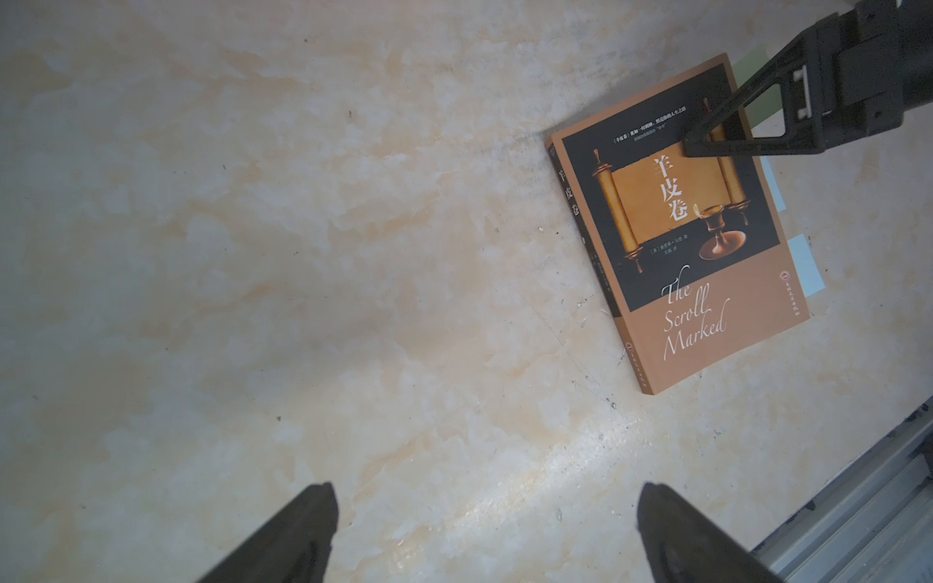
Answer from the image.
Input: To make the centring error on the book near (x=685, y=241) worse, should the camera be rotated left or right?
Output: left
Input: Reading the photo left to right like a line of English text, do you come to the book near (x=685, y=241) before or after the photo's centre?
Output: after
